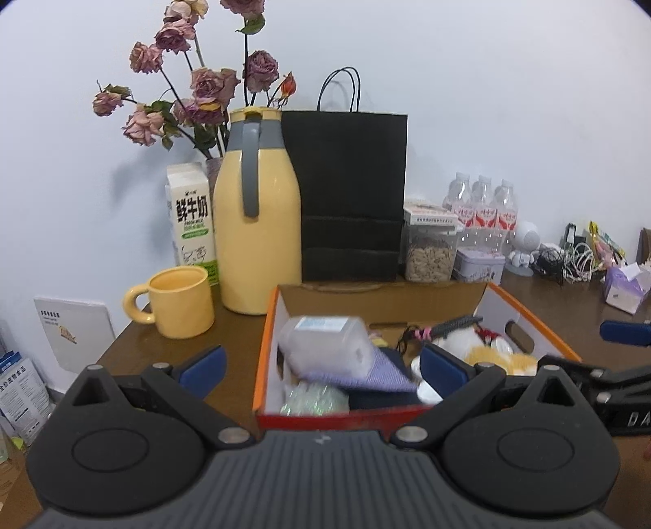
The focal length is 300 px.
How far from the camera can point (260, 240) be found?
423 millimetres

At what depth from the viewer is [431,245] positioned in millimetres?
564

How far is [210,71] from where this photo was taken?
1.202 feet

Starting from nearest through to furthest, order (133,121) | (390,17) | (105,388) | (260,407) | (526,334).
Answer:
1. (105,388)
2. (260,407)
3. (526,334)
4. (133,121)
5. (390,17)

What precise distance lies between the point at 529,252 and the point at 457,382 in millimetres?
729

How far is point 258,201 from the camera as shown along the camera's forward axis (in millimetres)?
386

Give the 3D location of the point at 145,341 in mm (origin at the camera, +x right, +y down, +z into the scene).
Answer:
(-257, 101, 379)

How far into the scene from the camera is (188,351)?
0.37 metres

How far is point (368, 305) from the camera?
0.42 metres

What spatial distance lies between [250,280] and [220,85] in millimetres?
309

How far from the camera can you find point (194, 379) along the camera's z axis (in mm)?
105

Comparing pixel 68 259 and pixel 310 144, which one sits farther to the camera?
pixel 68 259

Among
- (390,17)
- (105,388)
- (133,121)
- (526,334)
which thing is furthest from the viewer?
(390,17)

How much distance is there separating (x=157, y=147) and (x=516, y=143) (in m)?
0.88

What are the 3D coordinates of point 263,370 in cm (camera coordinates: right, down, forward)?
(-4.9, 8.2, 24.1)

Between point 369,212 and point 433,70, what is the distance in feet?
1.25

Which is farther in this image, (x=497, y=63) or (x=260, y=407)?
(x=497, y=63)

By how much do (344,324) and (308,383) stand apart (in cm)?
6.2

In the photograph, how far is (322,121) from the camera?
505 mm

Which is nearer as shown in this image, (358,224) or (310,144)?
(310,144)

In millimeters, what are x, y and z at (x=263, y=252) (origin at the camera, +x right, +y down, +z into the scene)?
(-85, -28, 431)

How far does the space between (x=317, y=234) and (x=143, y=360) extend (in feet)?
1.23

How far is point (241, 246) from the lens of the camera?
424 millimetres
